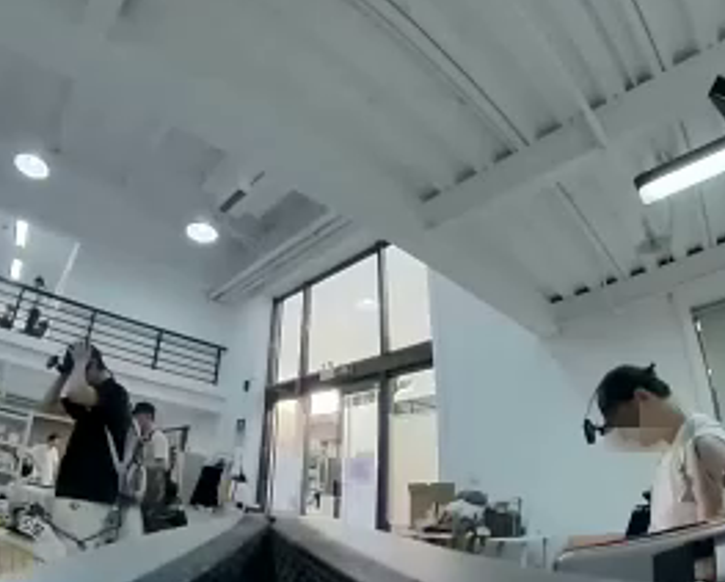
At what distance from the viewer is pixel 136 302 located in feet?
22.054

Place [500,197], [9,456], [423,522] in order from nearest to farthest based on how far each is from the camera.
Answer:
[500,197], [423,522], [9,456]

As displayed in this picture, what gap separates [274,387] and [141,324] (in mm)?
2589

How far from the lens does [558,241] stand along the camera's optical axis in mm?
2891

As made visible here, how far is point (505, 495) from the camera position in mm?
3455

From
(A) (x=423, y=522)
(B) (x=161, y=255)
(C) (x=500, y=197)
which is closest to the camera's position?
(C) (x=500, y=197)

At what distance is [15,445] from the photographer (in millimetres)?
4459

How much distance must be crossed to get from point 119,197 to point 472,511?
690.1 centimetres

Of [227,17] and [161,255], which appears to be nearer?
[227,17]

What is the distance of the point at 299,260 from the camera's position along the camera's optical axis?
656.9cm

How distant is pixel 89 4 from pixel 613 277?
12.759ft

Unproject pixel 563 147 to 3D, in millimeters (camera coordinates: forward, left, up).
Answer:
(1930, -966, 672)

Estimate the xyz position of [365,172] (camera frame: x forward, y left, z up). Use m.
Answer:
(2.114, -0.025, 0.602)

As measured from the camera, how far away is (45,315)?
548.0 centimetres

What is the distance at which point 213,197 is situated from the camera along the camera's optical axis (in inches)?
251.47

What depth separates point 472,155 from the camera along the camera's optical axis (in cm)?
215.9

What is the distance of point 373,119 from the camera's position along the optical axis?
1.920m

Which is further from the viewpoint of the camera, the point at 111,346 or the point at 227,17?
the point at 111,346

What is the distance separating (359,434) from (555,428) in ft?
8.299

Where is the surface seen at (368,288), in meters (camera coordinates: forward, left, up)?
(6.049, -0.085, 0.041)

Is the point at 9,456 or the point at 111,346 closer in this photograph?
the point at 9,456

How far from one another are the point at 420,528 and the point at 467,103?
3.137m

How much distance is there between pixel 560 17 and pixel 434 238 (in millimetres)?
1308
